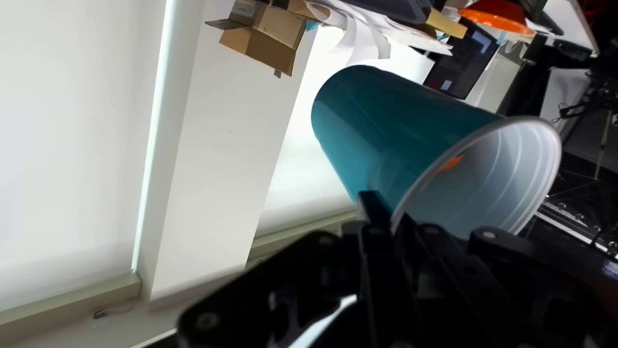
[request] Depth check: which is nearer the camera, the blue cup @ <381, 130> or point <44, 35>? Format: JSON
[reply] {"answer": "blue cup @ <381, 130>"}
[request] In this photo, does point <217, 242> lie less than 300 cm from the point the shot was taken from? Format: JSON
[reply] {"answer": true}
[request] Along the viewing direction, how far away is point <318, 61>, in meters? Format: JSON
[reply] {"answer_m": 1.871}
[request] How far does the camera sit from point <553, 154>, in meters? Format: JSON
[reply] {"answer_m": 0.167}
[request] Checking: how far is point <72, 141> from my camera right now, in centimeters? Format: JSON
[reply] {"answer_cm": 131.7}
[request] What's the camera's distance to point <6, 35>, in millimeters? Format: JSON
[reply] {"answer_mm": 1047}
